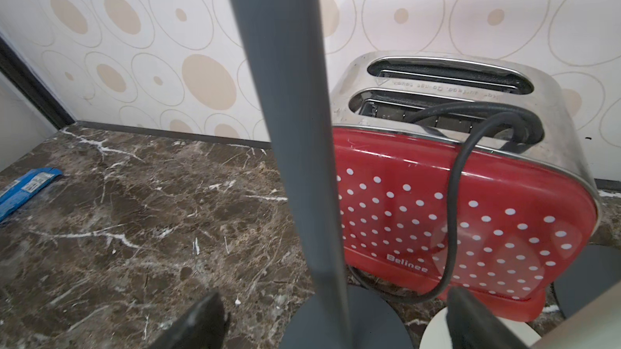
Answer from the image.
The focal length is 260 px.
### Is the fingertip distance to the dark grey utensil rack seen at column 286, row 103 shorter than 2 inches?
No.

